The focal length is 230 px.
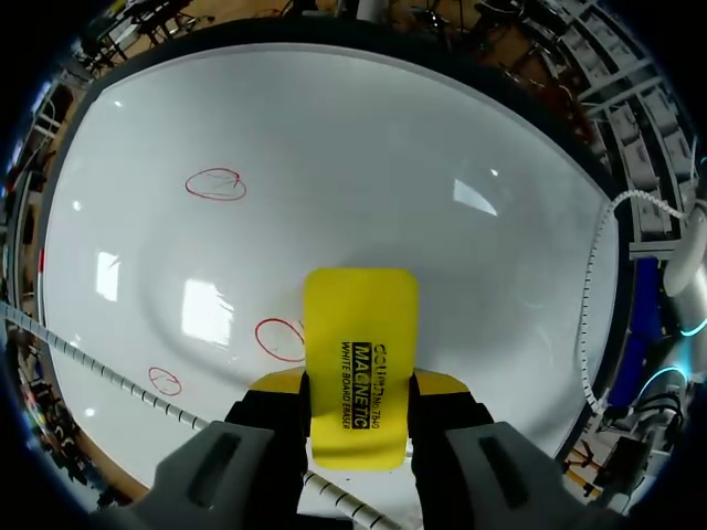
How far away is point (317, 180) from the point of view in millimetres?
137

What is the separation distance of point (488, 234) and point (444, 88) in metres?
0.133

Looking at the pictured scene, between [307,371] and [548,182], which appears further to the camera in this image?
[548,182]

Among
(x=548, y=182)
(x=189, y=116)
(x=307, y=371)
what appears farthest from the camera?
(x=548, y=182)

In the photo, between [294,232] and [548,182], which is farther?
[548,182]

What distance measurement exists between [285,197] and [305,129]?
0.168ft

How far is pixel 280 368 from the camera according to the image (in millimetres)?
135

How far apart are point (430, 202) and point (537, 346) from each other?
0.165m

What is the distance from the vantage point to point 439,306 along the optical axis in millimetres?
147

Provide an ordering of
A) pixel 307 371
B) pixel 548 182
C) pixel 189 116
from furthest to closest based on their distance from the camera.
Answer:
pixel 548 182, pixel 189 116, pixel 307 371

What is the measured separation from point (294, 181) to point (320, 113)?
0.057m

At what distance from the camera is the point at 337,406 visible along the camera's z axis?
8.5 centimetres

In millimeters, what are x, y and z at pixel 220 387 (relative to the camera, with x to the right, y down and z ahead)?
(-99, 83, 129)

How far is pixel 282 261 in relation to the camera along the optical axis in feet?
0.444

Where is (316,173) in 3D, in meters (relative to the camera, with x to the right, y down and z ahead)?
(-0.027, -0.061, 0.137)

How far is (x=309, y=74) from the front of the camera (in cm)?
13.4

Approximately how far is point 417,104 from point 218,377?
0.251m

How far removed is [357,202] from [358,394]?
4.23 inches

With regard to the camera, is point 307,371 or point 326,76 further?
point 326,76

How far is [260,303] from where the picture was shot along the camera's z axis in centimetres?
13.4

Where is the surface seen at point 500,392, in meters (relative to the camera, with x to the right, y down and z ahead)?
(0.124, 0.107, 0.156)

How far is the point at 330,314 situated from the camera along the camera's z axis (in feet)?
0.291

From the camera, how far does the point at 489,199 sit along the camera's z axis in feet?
0.496
